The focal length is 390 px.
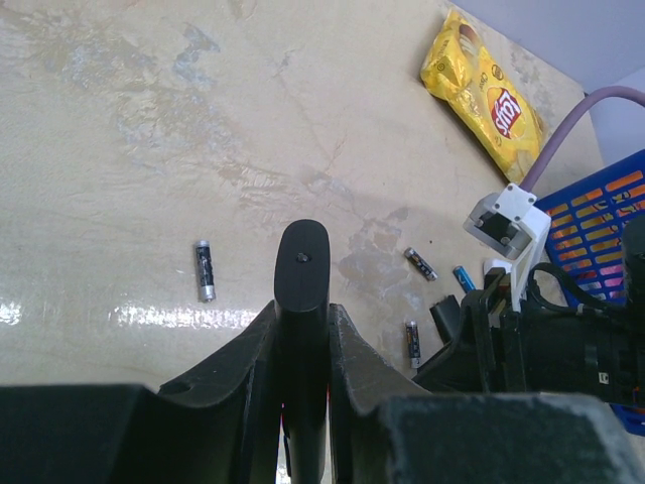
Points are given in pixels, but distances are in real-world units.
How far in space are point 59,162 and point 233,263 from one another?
0.130 meters

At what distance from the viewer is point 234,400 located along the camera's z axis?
6.6 cm

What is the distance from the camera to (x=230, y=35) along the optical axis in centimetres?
35.1

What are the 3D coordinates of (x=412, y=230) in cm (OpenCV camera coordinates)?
(8.7, -1.5, 40.9)

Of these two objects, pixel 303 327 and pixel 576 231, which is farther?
pixel 576 231

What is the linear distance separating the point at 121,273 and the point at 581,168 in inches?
28.67

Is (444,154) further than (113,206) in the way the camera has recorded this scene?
Yes

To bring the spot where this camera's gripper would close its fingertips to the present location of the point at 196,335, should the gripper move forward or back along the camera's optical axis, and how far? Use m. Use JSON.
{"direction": "forward", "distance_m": 0.119}

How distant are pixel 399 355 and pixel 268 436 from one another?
0.267 metres

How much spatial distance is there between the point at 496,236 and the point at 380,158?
0.618 ft

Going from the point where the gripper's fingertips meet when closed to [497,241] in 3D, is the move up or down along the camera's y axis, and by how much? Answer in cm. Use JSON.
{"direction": "up", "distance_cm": 2.7}

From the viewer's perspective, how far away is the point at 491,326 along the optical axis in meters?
0.256

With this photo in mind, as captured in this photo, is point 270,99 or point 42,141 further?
point 270,99

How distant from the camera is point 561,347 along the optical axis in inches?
9.45

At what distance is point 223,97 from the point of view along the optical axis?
330mm

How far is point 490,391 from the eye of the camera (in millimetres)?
261

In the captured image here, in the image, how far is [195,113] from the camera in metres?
0.312

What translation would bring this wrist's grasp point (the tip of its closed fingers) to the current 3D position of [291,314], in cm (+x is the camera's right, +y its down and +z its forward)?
(-0.1, -0.8, -5.6)

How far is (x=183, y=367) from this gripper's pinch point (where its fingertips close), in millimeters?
151

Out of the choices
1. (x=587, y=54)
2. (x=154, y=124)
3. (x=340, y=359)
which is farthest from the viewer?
(x=587, y=54)

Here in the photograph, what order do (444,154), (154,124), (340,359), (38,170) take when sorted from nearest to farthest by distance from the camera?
(340,359) < (38,170) < (154,124) < (444,154)

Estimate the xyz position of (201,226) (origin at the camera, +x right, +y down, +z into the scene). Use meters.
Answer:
(-0.094, -0.014, 0.290)

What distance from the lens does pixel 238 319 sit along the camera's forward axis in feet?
0.938

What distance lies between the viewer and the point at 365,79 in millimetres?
434

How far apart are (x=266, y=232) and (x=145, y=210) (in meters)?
0.091

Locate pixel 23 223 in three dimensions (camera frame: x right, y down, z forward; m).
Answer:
(-0.183, -0.013, 0.232)

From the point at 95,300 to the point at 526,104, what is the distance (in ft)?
1.942
